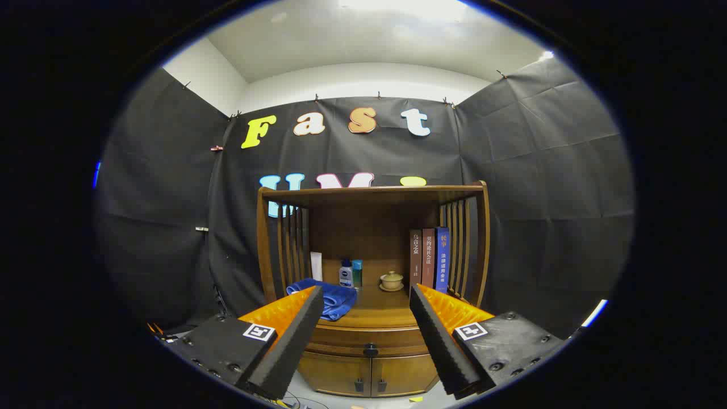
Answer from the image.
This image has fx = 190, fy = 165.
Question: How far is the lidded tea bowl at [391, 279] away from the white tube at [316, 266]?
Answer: 28.7cm

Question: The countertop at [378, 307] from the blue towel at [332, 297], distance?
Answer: 15.3cm

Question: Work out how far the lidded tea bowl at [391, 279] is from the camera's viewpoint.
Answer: 61.6cm

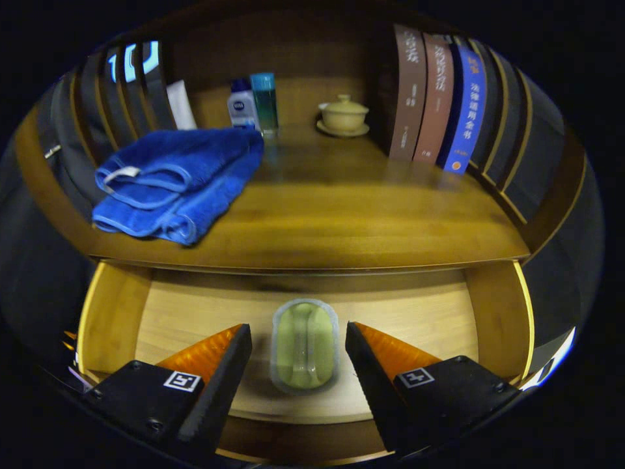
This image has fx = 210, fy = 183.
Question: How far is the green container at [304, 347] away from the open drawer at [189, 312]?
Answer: 15.9cm

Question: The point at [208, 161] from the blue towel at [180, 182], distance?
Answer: 3.5cm

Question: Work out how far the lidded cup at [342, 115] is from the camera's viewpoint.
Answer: 27.3cm

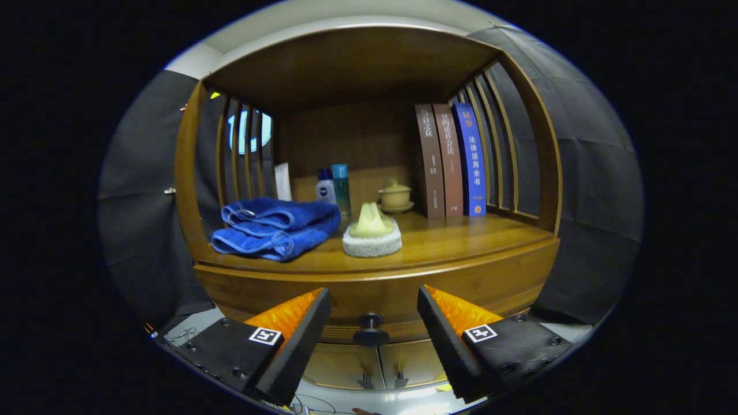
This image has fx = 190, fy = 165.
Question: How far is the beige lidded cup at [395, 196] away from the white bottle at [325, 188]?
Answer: 17.8cm

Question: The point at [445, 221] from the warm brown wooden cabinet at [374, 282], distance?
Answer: 21.9cm

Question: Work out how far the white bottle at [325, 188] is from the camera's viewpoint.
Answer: 46.2cm

